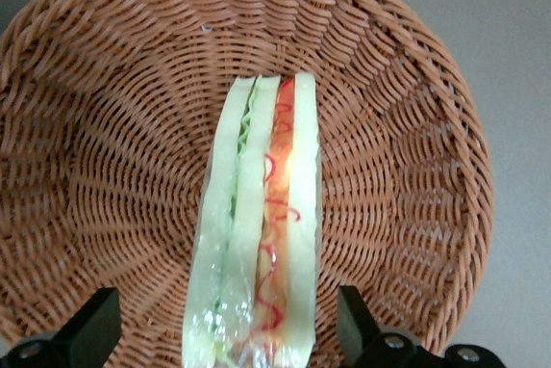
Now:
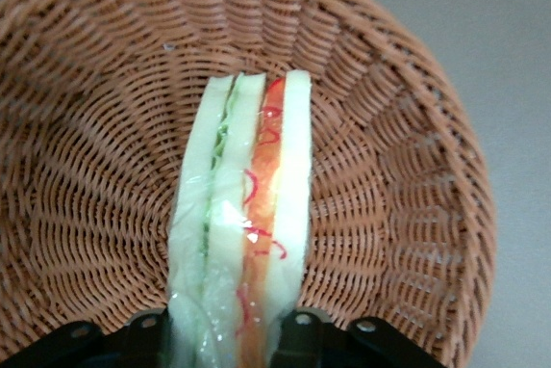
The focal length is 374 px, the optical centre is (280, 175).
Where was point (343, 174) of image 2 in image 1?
[359, 156]
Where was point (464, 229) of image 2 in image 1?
[466, 210]
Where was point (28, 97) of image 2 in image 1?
[76, 68]
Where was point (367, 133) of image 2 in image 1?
[384, 120]
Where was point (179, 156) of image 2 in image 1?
[211, 131]
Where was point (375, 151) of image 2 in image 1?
[389, 137]
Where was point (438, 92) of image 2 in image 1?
[453, 87]
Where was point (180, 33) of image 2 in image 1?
[218, 16]
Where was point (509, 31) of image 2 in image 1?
[519, 33]
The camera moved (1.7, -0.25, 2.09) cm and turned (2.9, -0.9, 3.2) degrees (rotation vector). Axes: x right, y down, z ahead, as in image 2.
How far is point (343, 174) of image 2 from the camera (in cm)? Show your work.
Same point in image 1: (359, 156)
Lens distortion: small
Without the rotation = (359, 156) rotated by (-2.9, 0.9, -3.2) degrees = (364, 170)
Shift in x = 364 - 343 = 21 px
Pixels from centre = 364 - 280 = 84 px
Depth = (focal length · move right - pixels from centre · move ahead) / shift = (374 · 1.7 - 84 · 2.09) / 21 = (635.8 - 175.56) / 21 = 460.24 / 21 = 21.9 cm
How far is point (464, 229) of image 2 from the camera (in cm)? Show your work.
Same point in image 1: (466, 210)
Lens distortion: small
Without the rotation = (466, 210) rotated by (-2.9, 0.9, -3.2) degrees = (477, 219)
Shift in x = 477 - 464 = 13 px
Pixels from centre = 477 - 280 = 197 px
Depth = (focal length · move right - pixels from centre · move ahead) / shift = (374 · 1.7 - 197 · 2.09) / 13 = (635.8 - 411.73) / 13 = 224.07 / 13 = 17.2 cm
